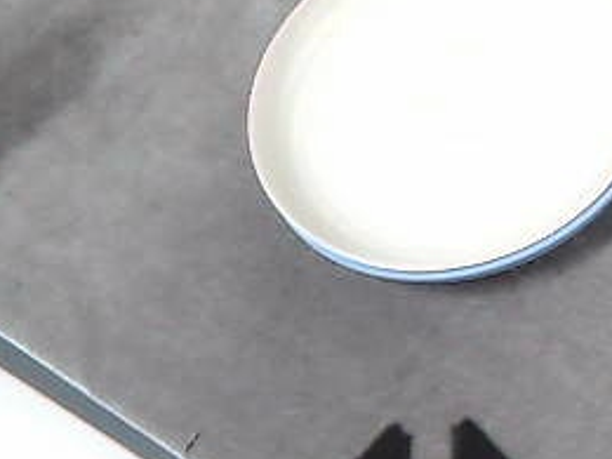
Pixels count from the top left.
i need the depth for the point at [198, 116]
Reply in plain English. Around 605 mm.
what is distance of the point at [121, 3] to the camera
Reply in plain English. That's 684 mm.
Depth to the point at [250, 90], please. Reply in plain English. It's roughly 556 mm from the lens.
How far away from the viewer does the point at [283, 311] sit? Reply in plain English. Its depth is about 512 mm.
